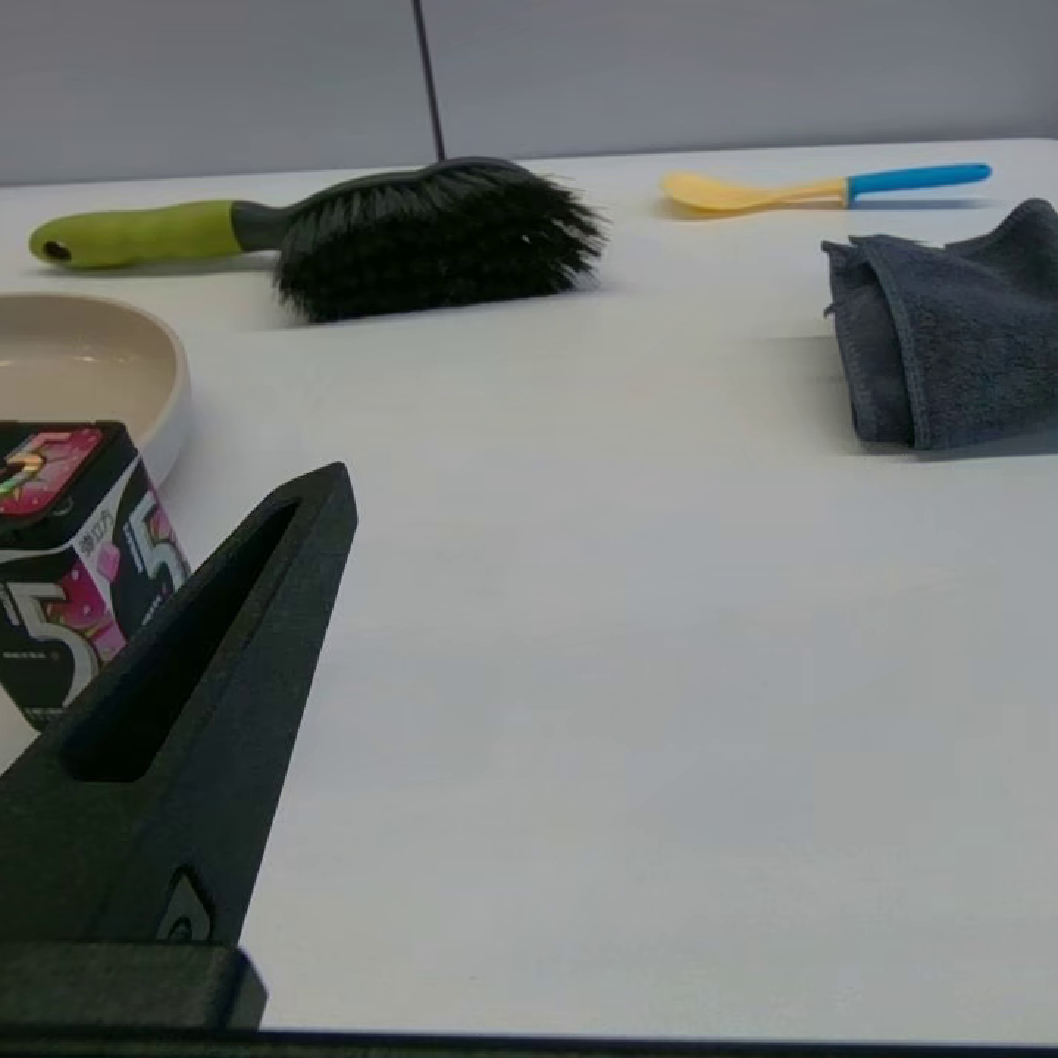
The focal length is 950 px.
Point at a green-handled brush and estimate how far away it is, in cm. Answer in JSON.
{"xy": [459, 232], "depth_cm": 45.5}
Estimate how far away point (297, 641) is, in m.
0.106
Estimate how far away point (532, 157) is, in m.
0.629
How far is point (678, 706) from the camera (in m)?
0.283
